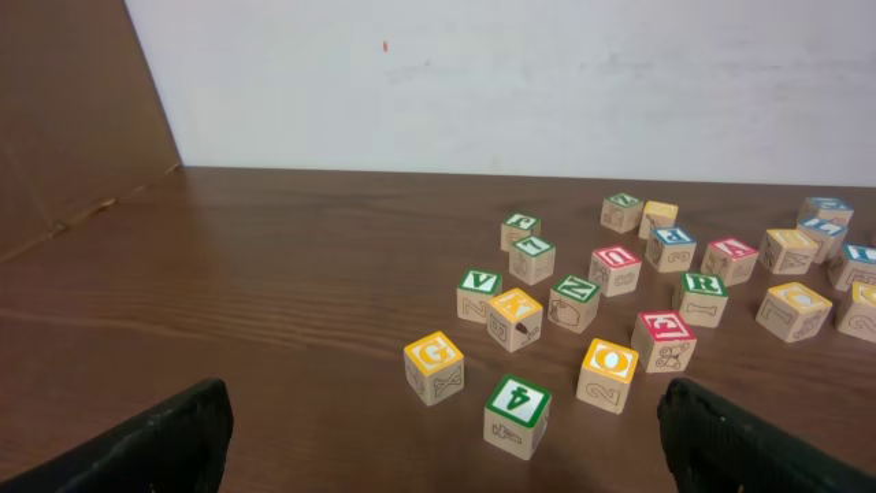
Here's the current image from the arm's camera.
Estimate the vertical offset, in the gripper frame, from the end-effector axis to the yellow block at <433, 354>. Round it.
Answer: Down: 12cm.
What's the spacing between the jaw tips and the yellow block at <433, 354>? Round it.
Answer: Approximately 20cm.
